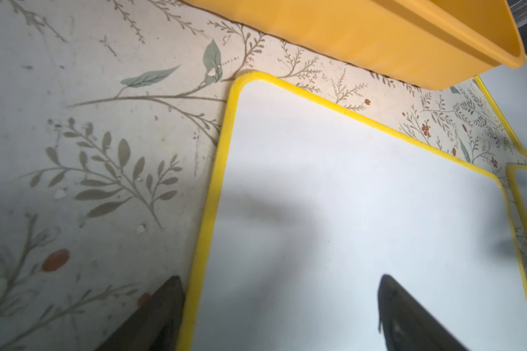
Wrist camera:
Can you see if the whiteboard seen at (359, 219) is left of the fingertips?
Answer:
no
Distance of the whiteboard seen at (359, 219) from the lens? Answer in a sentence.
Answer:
The z-distance from the camera to the whiteboard seen at (359, 219) is 15.1 cm.
